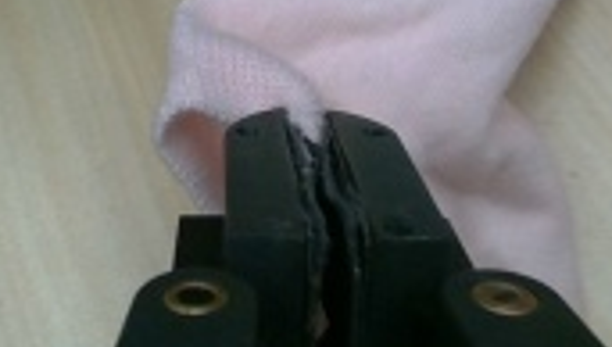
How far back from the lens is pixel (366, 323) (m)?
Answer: Looks like 0.077 m.
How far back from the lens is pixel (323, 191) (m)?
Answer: Looks like 0.087 m.
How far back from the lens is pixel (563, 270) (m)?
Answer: Looks like 0.142 m.
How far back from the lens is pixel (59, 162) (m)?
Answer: Looks like 0.174 m.
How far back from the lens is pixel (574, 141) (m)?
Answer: Looks like 0.163 m.
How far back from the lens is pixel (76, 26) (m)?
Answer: Looks like 0.188 m.
